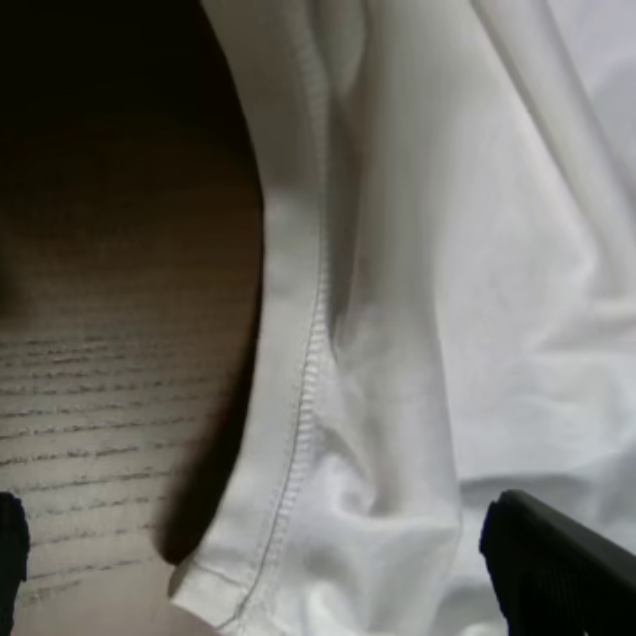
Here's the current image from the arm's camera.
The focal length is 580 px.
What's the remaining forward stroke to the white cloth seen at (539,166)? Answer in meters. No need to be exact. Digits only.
0.10

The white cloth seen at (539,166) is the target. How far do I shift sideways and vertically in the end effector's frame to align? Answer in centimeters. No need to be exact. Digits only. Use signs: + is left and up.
-9, 4

